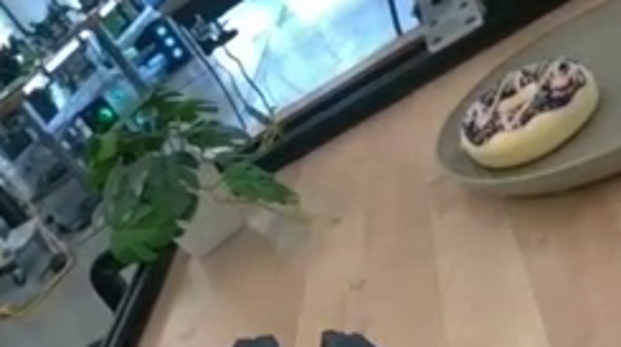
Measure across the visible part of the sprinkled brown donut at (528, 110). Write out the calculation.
Real span ~ 7.6 cm
Opposite edges: (471, 159), (585, 69)
Span in pixels = sqrt((585 - 471)**2 + (159 - 69)**2) = 145 px
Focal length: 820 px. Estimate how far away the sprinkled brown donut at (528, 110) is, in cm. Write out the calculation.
Depth = focal length * real span / span in pixels = 820 * 7.6 / 145 = 43.0 cm
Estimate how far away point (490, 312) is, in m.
0.38
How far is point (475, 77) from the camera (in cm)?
61.2
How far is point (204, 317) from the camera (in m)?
0.57
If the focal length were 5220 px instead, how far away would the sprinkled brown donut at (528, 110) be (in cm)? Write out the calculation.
Depth = focal length * real span / span in pixels = 5220 * 7.6 / 145 = 273.6 cm
